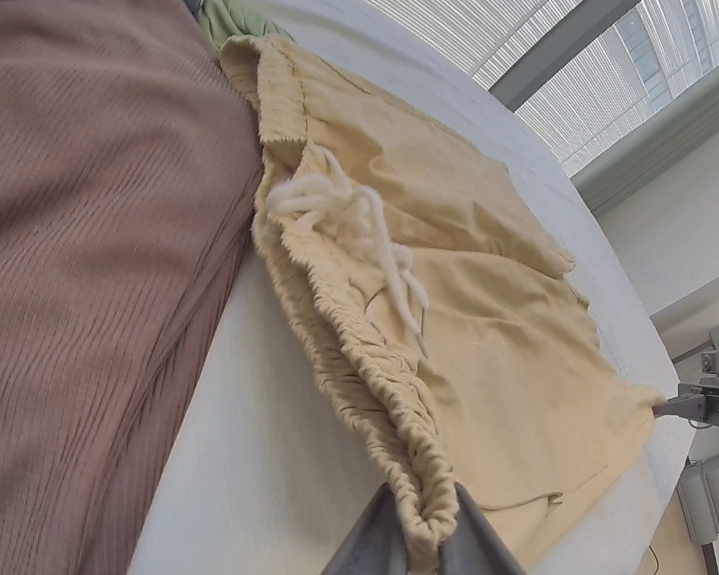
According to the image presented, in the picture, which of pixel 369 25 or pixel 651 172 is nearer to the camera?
pixel 369 25

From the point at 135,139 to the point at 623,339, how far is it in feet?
2.331

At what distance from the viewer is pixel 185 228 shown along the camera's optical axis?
13.2 centimetres

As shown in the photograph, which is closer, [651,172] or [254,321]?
[254,321]

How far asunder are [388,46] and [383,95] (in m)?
0.379

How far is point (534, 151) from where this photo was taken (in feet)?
3.152

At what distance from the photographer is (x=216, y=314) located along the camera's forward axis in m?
0.141

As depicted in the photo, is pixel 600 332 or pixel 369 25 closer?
pixel 600 332

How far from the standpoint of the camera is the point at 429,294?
0.680 feet

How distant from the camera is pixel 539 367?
0.243 meters

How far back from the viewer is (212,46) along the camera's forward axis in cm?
21.5

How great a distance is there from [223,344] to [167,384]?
0.033 m

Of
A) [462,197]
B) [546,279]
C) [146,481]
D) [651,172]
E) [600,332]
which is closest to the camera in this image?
[146,481]

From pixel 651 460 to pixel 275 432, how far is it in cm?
54.4

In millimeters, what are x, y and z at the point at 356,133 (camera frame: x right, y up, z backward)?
(-3, 95, -197)

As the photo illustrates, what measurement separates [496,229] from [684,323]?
2.633 meters

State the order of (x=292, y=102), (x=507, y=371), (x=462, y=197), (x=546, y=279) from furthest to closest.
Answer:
(x=546, y=279), (x=462, y=197), (x=507, y=371), (x=292, y=102)

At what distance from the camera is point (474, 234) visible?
25.2 centimetres

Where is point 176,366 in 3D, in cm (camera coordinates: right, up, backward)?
(-7.0, -2.9, -11.7)

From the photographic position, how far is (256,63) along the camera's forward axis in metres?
0.189

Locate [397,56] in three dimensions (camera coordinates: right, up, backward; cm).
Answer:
(6.0, 45.2, -57.1)

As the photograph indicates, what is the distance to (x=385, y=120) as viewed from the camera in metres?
0.281

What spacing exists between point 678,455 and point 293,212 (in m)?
0.823
